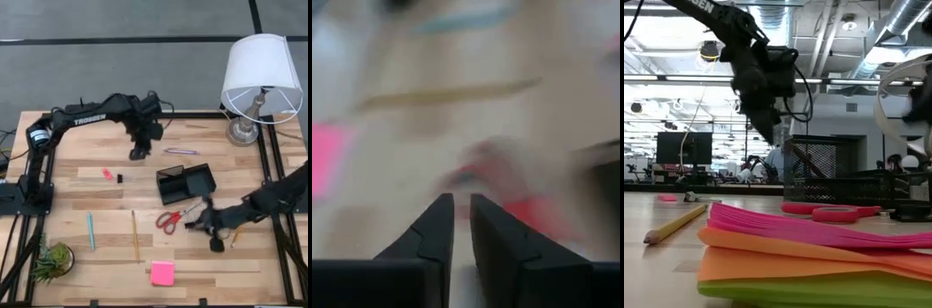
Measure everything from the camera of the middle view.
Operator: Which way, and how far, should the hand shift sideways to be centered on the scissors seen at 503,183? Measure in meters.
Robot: right: 0.045
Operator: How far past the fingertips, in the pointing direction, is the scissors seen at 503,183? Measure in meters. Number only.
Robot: 0.111
